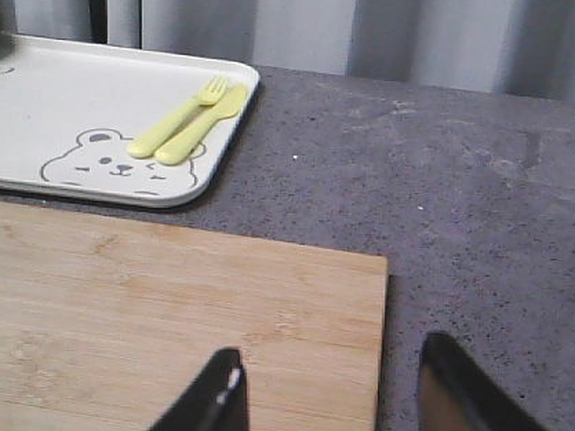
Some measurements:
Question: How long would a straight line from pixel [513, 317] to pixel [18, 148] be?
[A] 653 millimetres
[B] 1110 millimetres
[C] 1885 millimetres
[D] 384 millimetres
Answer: D

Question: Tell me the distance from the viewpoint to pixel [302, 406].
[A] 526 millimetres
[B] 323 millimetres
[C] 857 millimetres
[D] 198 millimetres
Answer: B

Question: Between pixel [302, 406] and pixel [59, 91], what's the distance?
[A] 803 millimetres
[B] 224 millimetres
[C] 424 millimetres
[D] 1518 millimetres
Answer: C

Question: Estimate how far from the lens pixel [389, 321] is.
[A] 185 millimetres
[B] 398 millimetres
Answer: B

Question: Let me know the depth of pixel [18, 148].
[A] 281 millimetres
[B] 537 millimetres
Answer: B

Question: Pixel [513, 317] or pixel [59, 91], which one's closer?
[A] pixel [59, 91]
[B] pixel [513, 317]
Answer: B

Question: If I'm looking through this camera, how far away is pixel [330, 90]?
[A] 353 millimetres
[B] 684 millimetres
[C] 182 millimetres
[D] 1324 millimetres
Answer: B

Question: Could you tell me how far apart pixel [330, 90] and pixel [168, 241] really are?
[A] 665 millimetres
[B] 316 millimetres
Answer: B

